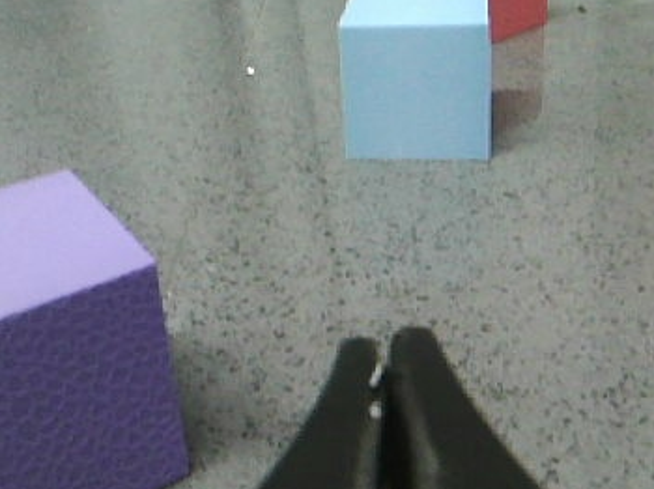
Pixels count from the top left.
1. For this image, determine the depth of the purple textured cube at (4, 372). [m] No need to be exact. Digits only.
0.20
2. How far is the purple textured cube at (4, 372) away from the spot at pixel (533, 275)? [m] No need to be exact. Digits only.
0.17
3. Now find how far the blue block at (417, 71) is from the spot at pixel (105, 297). [m] No need to be exact. Digits only.
0.20
4. Work out which of the blue block at (417, 71) and the spot at pixel (139, 484) is closer to the camera.
spot at pixel (139, 484)
5. Measure how far the spot at pixel (139, 484) and the spot at pixel (316, 142) are from each other. [m] No need to be exact. Digits only.
0.21
